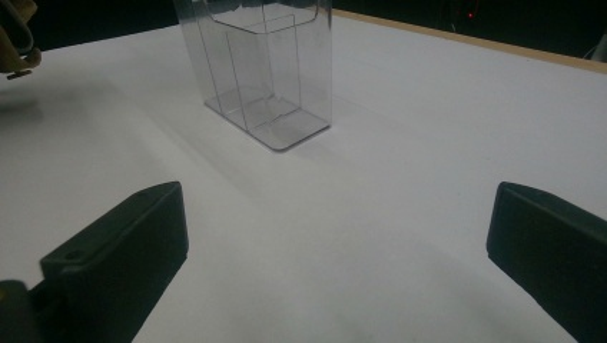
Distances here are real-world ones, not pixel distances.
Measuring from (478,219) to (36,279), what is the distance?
238 mm

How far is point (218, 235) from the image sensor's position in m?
0.176

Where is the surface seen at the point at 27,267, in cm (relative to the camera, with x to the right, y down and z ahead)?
(-14.4, 5.0, 16.2)

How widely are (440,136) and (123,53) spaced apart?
436 millimetres

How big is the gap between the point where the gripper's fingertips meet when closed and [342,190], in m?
0.090

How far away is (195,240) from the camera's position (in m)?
0.173

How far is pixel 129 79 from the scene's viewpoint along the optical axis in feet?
1.200

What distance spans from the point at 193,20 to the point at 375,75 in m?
0.196

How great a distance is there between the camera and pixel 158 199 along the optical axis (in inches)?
3.02

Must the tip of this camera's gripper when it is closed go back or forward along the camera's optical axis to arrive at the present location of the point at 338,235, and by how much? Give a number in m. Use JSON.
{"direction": "forward", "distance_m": 0.060}

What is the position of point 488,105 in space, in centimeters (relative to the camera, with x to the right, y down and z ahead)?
(16.9, -6.1, 27.9)

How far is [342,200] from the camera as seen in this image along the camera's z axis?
194 millimetres

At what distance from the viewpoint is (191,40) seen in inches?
10.11

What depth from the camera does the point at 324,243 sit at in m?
0.168

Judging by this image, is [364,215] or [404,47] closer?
[364,215]

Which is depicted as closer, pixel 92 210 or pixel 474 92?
pixel 92 210

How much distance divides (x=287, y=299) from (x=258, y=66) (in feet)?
0.449

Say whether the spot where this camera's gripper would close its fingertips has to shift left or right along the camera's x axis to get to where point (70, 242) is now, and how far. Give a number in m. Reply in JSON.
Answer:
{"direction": "left", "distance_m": 0.054}

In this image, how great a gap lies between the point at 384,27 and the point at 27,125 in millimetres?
466

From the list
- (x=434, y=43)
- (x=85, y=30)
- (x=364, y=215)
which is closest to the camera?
(x=364, y=215)

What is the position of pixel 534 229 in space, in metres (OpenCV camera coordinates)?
(0.057, 0.014, 0.075)

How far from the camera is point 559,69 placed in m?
0.331

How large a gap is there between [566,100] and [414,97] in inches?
5.21

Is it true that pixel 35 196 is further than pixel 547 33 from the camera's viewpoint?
No

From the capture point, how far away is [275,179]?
8.35 inches

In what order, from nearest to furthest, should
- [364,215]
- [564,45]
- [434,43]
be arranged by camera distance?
[364,215] < [434,43] < [564,45]

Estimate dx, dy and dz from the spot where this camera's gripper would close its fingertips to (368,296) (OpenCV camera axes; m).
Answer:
(0.022, 0.049, 0.031)
